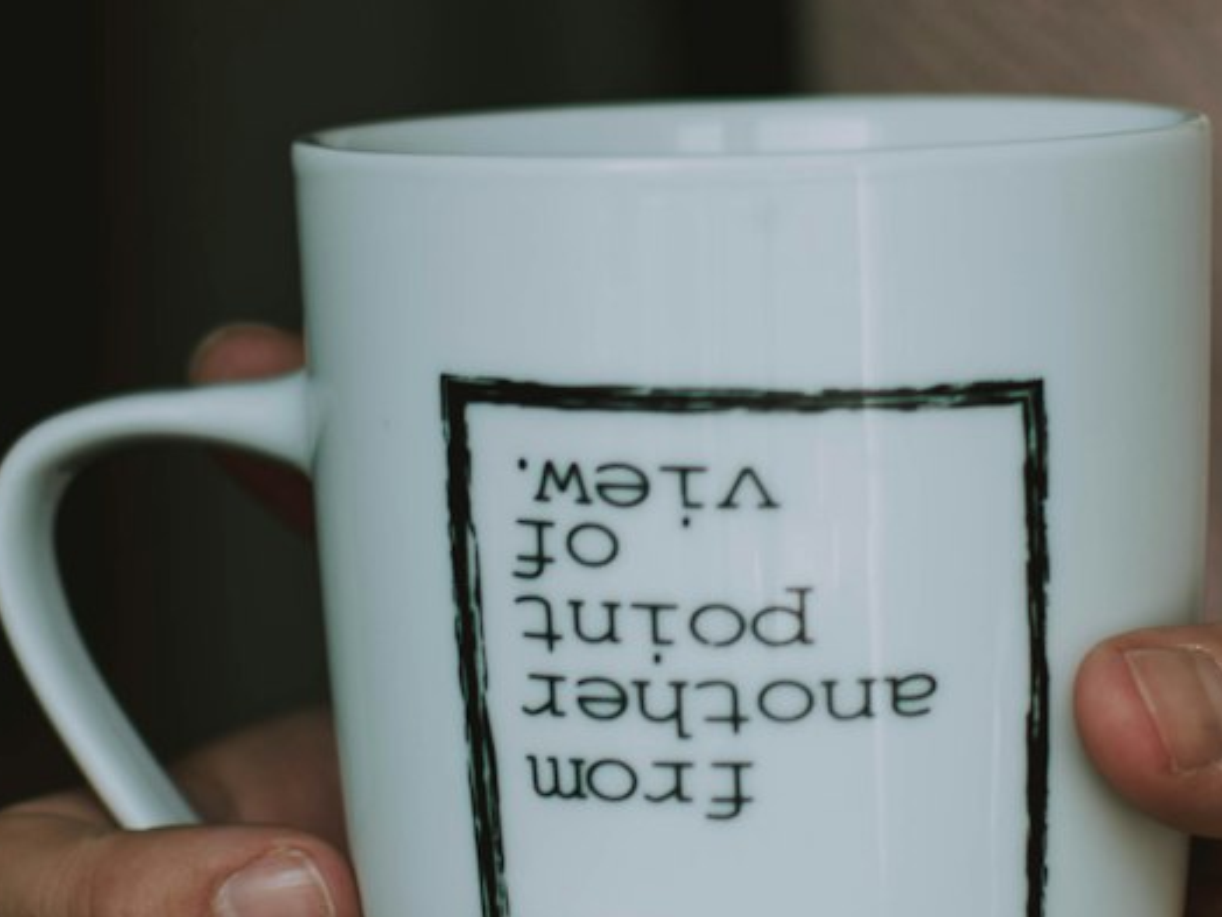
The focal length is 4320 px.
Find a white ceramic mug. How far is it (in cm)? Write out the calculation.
Position in the image: (724, 563)
Opposite edges: (40, 425), (1183, 614)
Apparent span = √((1183 − 40)² + (614 − 425)²) = 1159 px
Real span ≈ 10.8 cm
Distance = focal length × real span / apparent span = 4320 × 10.8 / 1159 = 40.3 cm
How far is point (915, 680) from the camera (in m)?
0.40
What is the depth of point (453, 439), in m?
0.40
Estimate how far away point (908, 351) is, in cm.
39.3
